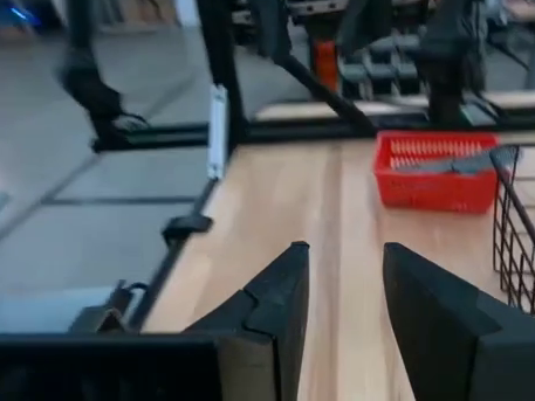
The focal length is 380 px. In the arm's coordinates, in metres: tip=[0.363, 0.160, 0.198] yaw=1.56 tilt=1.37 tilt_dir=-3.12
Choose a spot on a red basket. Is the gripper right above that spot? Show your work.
Red basket: at (422, 191)
Where the gripper would land: below the picture
Gap right in the picture ≈ 0.102 m
Gap up in the picture ≈ 0.300 m
Picture right, in the arm's axes = (cos(yaw), sin(yaw)) = (cos(1.56), sin(1.56)) = (0.011, 1.000)
Picture up, in the arm's axes = (-sin(yaw), cos(yaw)) = (-1.000, 0.011)
Move = gap right * picture right + gap up * picture up = 0.102 * (0.011, 1.000) + 0.300 * (-1.000, 0.011) = (-0.299, 0.105) m
Goal = tip + move = (0.363, 0.160) + (-0.299, 0.105) = (0.064, 0.265) m
Distance to move = sqrt((-0.299)^2 + 0.105^2) = 0.317 m
Lined up (within 0.02 m)? 0.317 >= 0.02, so no
